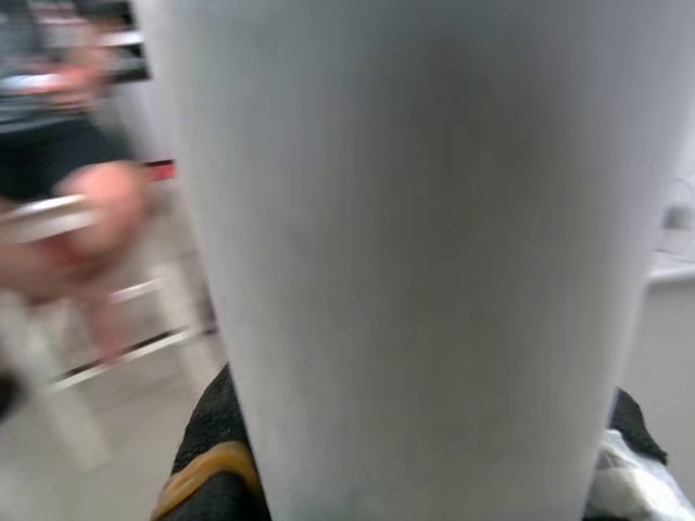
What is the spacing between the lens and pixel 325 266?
0.05 metres

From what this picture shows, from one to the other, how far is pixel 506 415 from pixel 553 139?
0.03 meters

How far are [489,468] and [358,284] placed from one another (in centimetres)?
3.0

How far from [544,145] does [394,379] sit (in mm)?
29

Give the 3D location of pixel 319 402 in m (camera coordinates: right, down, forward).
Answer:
(-0.003, 0.018, 0.052)

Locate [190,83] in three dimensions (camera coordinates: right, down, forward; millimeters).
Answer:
(-17, -18, 45)

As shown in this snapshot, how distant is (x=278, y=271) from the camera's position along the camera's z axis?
0.05m

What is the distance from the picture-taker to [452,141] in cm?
4.3

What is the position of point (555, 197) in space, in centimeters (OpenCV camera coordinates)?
(2.1, -0.6, 4.5)

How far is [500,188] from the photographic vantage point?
1.75 inches

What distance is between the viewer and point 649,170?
4.6 cm

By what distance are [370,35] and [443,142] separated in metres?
0.01

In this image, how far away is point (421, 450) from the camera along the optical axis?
0.172ft

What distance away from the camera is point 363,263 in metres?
0.05

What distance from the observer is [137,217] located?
862mm

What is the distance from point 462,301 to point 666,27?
0.03 metres

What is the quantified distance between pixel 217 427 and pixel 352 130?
0.04m

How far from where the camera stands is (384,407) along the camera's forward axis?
5.0 centimetres
